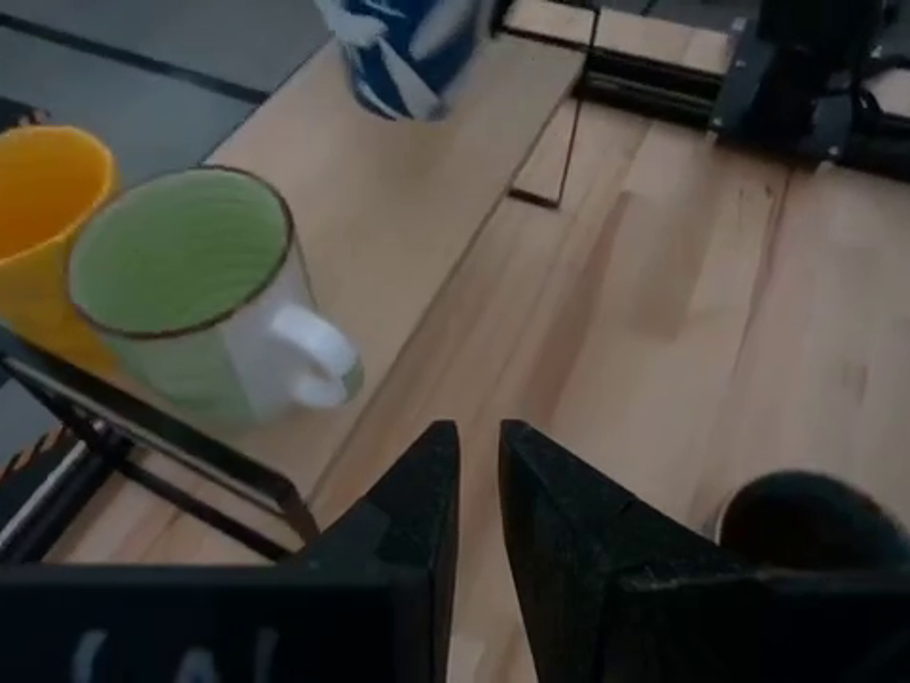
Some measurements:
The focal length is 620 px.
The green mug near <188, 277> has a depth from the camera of 27.2 cm.
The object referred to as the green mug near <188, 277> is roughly 11.1 cm long.
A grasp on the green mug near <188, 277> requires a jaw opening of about 7.5 cm.
